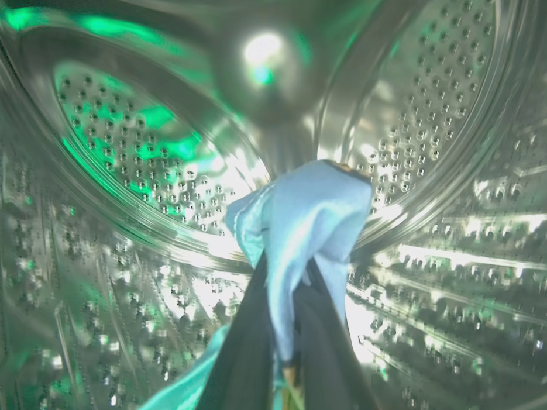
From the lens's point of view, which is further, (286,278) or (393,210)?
(393,210)

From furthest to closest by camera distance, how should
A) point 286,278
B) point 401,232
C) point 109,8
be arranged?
point 401,232
point 109,8
point 286,278

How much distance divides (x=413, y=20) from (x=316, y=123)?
12.0cm

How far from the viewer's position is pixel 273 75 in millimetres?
253

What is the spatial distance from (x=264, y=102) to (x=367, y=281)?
21.2 centimetres

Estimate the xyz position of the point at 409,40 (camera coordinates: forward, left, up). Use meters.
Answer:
(0.250, -0.122, 0.148)

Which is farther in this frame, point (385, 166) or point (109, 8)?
point (385, 166)

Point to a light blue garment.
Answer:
(306, 209)

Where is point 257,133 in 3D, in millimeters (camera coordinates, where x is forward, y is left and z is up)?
(284, 16, 70)

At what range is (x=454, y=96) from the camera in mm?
255

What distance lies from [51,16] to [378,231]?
0.35 meters

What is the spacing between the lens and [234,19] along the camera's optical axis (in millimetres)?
228

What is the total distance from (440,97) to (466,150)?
5.6cm

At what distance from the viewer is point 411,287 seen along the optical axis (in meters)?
0.26

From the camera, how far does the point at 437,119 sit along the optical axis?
0.27 m

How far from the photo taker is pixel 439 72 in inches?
10.07

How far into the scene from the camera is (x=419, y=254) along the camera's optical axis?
10.62 inches

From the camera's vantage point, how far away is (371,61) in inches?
10.15
